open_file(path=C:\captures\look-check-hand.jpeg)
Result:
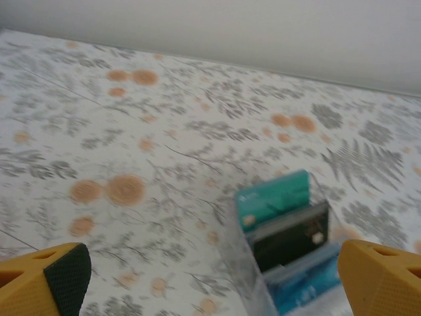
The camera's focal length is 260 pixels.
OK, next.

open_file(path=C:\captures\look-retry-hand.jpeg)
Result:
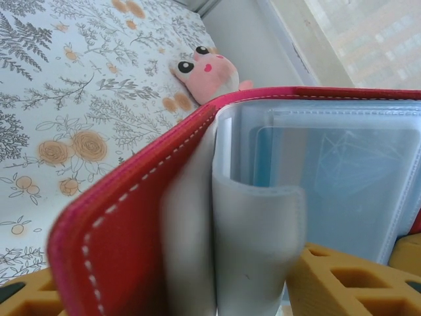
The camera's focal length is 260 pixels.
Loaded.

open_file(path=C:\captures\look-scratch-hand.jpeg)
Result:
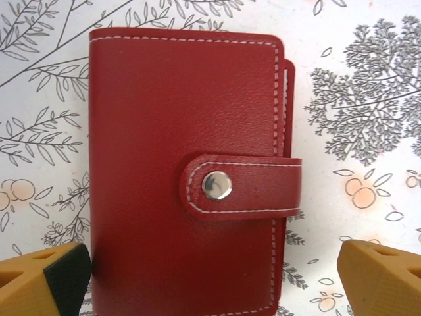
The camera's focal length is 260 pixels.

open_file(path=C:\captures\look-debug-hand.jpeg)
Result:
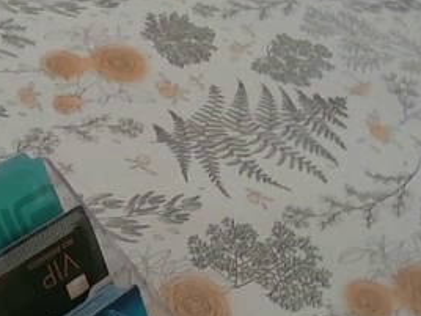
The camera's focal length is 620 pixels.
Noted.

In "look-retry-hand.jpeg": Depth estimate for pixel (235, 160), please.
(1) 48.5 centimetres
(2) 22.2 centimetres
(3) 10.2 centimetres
(3) 10.2 centimetres
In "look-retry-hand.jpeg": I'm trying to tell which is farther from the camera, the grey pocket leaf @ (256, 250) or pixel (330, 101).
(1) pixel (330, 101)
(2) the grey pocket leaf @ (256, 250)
(1) pixel (330, 101)
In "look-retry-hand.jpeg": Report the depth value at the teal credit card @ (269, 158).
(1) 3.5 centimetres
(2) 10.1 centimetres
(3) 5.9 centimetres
(2) 10.1 centimetres
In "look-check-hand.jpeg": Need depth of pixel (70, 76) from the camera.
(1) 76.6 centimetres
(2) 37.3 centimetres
(2) 37.3 centimetres
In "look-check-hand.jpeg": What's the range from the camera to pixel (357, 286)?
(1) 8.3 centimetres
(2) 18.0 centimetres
(1) 8.3 centimetres
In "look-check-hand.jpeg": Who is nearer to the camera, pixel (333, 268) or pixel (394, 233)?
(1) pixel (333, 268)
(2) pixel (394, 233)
(1) pixel (333, 268)
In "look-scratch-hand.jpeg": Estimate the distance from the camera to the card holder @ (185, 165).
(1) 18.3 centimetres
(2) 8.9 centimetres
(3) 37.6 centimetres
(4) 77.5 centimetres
(2) 8.9 centimetres
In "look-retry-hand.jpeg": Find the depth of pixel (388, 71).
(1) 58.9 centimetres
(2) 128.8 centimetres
(1) 58.9 centimetres
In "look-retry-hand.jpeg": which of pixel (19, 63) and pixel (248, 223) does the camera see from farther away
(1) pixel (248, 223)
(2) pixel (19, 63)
(2) pixel (19, 63)
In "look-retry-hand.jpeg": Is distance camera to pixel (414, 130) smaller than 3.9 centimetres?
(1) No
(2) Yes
(1) No
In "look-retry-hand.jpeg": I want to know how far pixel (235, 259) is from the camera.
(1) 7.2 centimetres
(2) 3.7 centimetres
(1) 7.2 centimetres
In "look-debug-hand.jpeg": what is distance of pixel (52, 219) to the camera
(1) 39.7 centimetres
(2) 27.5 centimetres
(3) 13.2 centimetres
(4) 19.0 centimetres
(2) 27.5 centimetres
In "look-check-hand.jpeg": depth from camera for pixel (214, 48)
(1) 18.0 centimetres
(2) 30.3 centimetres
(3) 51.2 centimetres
(3) 51.2 centimetres
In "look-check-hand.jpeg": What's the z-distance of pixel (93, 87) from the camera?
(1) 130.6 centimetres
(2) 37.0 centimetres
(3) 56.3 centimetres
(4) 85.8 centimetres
(2) 37.0 centimetres
